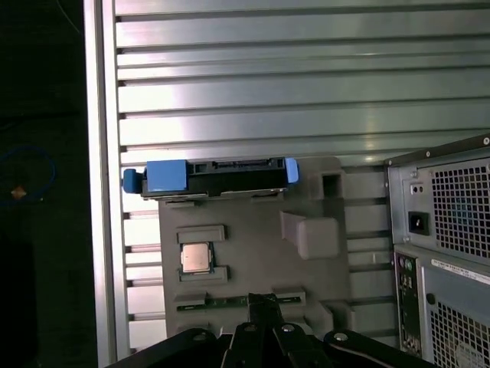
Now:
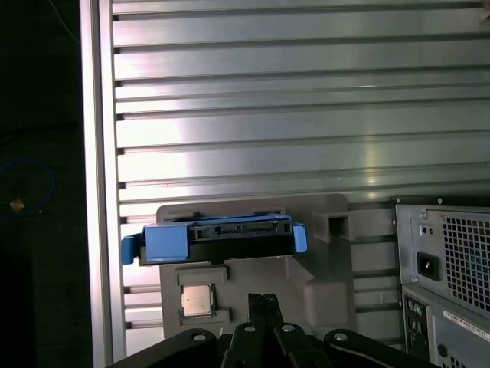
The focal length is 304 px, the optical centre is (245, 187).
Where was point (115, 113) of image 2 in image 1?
[117, 79]
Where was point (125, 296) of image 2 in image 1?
[127, 255]
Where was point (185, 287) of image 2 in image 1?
[184, 246]
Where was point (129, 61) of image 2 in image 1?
[130, 31]
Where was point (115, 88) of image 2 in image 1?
[117, 55]
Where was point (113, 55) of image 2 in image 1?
[115, 24]
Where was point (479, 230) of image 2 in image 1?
[464, 178]
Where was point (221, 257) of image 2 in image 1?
[217, 190]
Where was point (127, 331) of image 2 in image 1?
[128, 290]
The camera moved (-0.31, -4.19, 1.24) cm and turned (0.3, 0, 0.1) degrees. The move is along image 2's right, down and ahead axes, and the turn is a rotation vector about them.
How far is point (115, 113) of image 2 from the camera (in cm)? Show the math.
Match in image 1: (117, 79)
Lens distortion: small
Without the rotation = (117, 79) rotated by (-0.3, 0, -0.1) degrees = (117, 81)
Parallax in y = 81 − 113 = -32 px
Pixels from centre = 81 − 187 = -106 px
Depth = (focal length × move down − pixels from centre × move ahead) ÷ parallax = (304 × (-4.19) − (-106) × 1.24) ÷ (-32) = (-1273.76 − (-131.44)) ÷ (-32) = -1142.32 ÷ (-32) = 35.7 cm
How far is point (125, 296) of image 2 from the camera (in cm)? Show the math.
Match in image 1: (127, 255)
Lens distortion: small
Without the rotation = (127, 255) rotated by (-0.3, 0, -0.1) degrees = (127, 257)
Parallax in y = 257 − 296 = -39 px
Pixels from centre = 257 − 187 = 70 px
Depth = (focal length × move down − pixels from centre × move ahead) ÷ parallax = (304 × (-4.19) − 70 × 1.24) ÷ (-39) = (-1273.76 − 86.8) ÷ (-39) = -1360.56 ÷ (-39) = 34.9 cm
